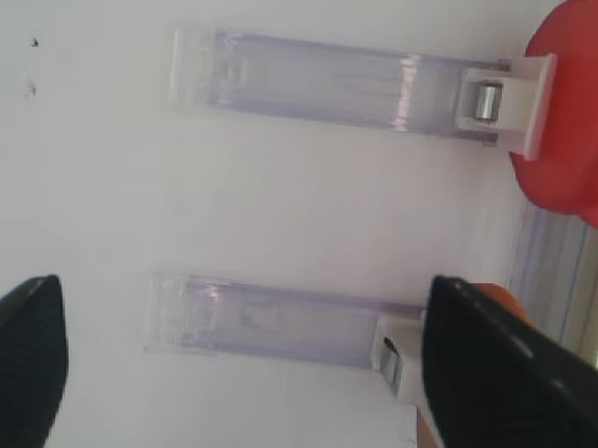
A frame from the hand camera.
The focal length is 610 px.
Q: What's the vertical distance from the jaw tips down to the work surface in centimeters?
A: about 15.8 cm
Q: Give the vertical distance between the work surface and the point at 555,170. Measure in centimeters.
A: about 5.6 cm
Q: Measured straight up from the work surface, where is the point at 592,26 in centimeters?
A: about 6.1 cm
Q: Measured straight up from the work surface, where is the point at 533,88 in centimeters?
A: about 4.7 cm
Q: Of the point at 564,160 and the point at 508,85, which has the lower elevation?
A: the point at 508,85
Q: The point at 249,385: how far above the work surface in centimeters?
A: about 0.0 cm
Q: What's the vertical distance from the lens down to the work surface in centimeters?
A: about 27.3 cm
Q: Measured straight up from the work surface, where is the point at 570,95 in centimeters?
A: about 5.9 cm
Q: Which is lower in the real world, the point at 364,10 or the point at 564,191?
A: the point at 364,10
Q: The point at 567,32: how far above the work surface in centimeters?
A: about 4.8 cm
